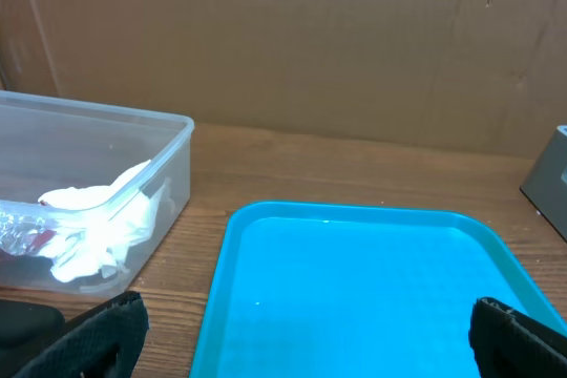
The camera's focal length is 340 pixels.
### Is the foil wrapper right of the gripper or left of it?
left

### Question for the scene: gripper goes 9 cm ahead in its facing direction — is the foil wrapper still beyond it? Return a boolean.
true

